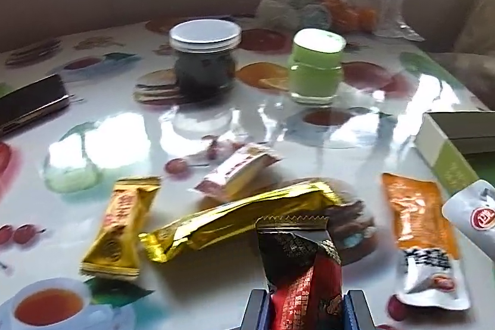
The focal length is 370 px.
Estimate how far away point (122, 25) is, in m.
0.46
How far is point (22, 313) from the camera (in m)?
0.17
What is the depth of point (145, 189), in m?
0.23
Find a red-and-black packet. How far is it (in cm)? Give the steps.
Position in the image: (297, 251)
Endpoints: (271, 301), (341, 297)
Size in the image = √((341 − 271)² + (301 − 297)²) = 70 px
Real size ≈ 2.2 cm
Distance = focal length × real size ÷ size in the image = 370 × 2.2 ÷ 70 = 11.6 cm
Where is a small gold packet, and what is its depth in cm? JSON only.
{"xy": [115, 251], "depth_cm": 20.1}
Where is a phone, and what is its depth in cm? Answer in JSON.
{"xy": [25, 105], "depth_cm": 28.7}
